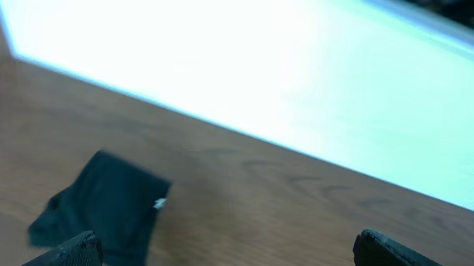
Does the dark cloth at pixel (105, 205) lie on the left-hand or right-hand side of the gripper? Left
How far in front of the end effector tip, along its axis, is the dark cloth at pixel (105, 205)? Around 29.2 cm
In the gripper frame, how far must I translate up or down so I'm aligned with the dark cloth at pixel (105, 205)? Down: 21.2 cm
